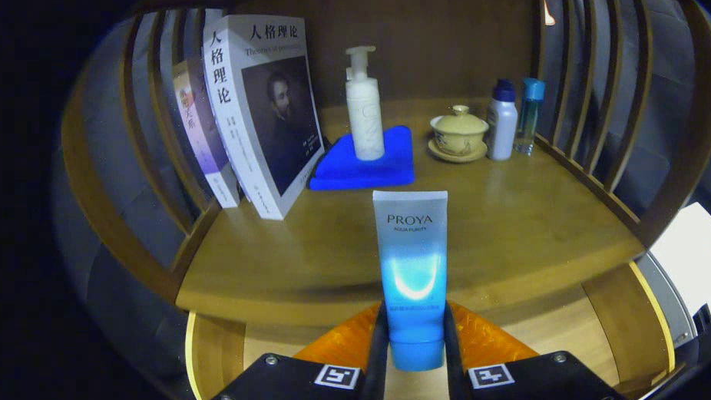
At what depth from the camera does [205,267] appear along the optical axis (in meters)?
0.247

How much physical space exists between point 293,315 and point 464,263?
0.526 ft

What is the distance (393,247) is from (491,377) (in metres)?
0.078

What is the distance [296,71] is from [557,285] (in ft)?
1.324

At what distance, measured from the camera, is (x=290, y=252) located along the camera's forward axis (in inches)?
9.84

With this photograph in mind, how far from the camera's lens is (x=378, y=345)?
9.2cm

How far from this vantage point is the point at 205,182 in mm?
302

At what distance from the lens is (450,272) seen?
19.8cm

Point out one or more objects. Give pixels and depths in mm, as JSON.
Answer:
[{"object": "blue tube", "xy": [411, 273], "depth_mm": 114}, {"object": "blue cloth", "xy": [370, 170], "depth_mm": 321}, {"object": "lidded cup", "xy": [458, 131], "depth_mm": 296}, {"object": "bench", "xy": [530, 235], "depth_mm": 207}, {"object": "pump bottle", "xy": [365, 107], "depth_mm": 300}, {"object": "open drawer", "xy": [583, 327], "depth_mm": 180}]

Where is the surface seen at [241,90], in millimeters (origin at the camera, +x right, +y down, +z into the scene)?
(-114, -113, 198)

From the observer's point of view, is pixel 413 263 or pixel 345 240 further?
pixel 345 240

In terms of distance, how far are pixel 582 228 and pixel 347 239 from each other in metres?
0.261

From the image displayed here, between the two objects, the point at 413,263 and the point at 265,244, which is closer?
the point at 413,263

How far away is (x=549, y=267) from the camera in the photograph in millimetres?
171

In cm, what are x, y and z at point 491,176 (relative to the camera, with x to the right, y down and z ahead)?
(18.1, -3.8, 30.1)

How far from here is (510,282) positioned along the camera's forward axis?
0.568 ft

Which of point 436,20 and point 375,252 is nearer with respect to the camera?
point 375,252

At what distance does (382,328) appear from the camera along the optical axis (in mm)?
113
